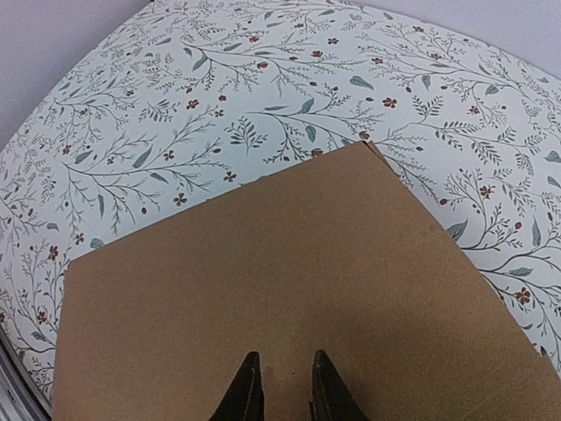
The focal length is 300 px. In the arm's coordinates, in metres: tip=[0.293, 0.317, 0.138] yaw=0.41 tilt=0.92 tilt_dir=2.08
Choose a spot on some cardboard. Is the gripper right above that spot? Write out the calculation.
Cardboard: pixel (318, 256)
Spot straight below the gripper: (307, 357)
Gap right in the picture ≈ 0.012 m
Gap up in the picture ≈ 0.056 m
Picture right, in the arm's axes = (cos(yaw), sin(yaw)) = (cos(0.41), sin(0.41)) = (0.917, 0.399)
Picture up, in the arm's axes = (-sin(yaw), cos(yaw)) = (-0.399, 0.917)
Move = gap right · picture right + gap up · picture up = 0.012 · (0.917, 0.399) + 0.056 · (-0.399, 0.917) = (-0.011, 0.056) m
Target = tip + move = (0.293, 0.317) + (-0.011, 0.056) = (0.282, 0.373) m
Length of the move = √((-0.011)² + 0.056²) = 0.057 m
Lined up (within 0.02 m)? 0.057 ≥ 0.02, so no
